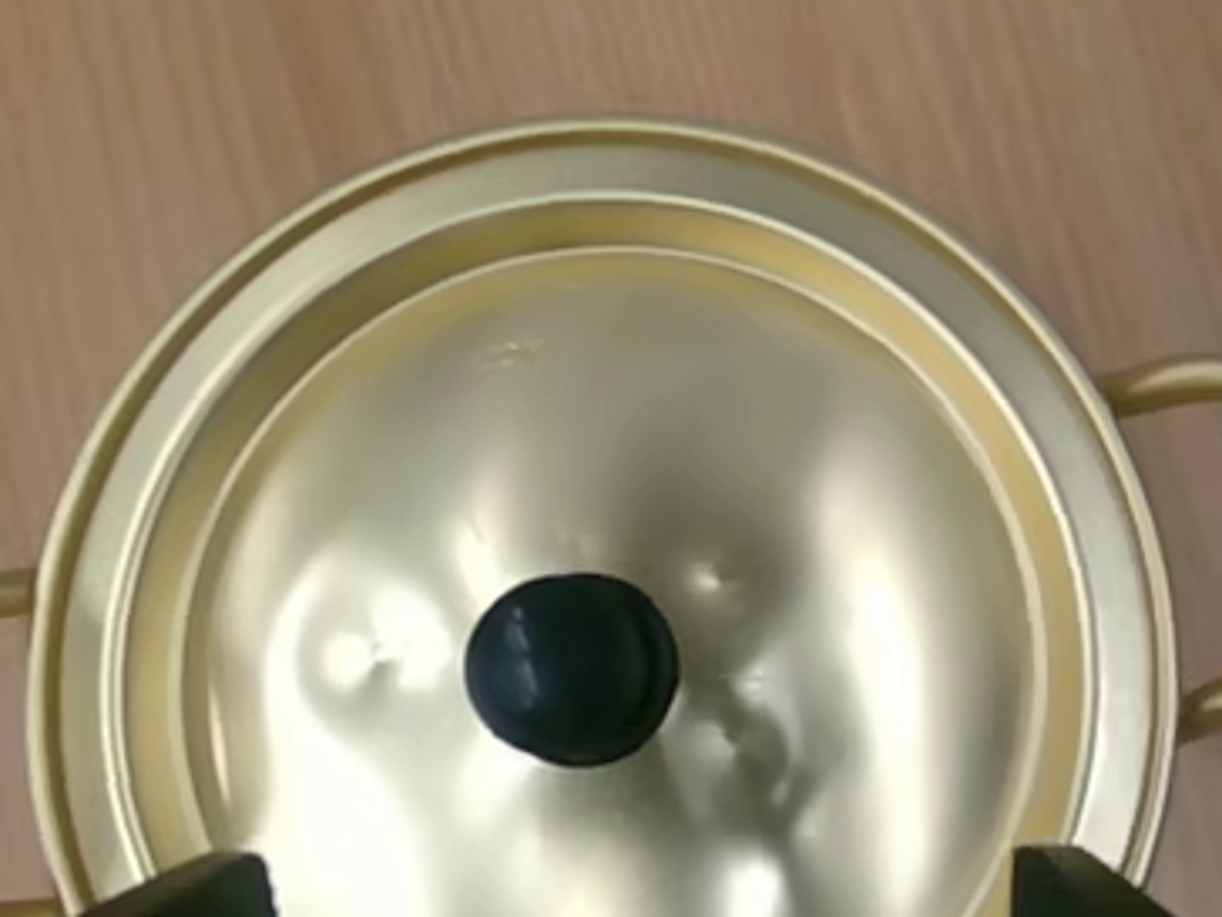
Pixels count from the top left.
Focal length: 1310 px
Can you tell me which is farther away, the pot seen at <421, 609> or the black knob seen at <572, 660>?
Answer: the pot
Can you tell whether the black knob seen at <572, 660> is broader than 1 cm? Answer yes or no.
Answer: yes
